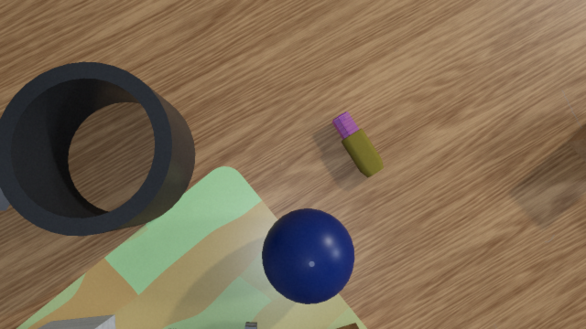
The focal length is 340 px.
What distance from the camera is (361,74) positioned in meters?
0.24

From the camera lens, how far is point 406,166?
0.769 ft

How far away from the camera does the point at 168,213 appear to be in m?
0.23

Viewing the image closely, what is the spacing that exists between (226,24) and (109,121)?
0.347 ft

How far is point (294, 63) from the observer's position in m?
0.24

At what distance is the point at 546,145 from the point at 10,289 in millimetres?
376

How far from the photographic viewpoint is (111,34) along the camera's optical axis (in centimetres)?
23.7

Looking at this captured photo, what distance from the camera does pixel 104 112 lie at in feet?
0.76

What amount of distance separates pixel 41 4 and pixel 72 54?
43 millimetres

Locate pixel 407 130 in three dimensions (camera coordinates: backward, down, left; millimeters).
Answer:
(-237, -24, -81)

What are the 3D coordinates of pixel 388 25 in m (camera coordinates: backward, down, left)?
(-0.243, -0.101, -0.069)

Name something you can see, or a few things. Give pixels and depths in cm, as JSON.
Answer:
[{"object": "plug", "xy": [358, 145], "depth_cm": 22.3}, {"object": "ball", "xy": [308, 256], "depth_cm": 17.3}]

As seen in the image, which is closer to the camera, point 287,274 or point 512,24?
point 287,274

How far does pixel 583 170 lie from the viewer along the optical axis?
238 mm

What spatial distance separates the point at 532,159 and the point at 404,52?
0.12m

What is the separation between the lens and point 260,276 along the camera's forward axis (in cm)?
22.4

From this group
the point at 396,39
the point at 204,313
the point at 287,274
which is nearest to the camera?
the point at 287,274

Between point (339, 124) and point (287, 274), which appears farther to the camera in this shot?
point (339, 124)
